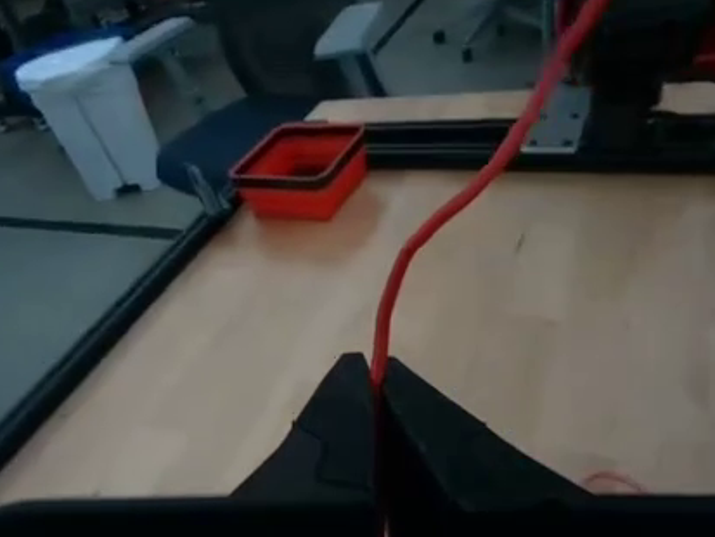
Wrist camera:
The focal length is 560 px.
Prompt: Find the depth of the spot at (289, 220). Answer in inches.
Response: about 22.3in

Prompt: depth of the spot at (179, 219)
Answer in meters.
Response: about 2.227m

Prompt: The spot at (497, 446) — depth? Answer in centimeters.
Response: about 7.0cm

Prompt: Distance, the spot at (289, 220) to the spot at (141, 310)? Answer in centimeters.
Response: about 17.0cm

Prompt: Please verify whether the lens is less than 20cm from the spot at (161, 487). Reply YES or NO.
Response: NO

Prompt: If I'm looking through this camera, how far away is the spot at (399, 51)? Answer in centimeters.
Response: about 319.3cm

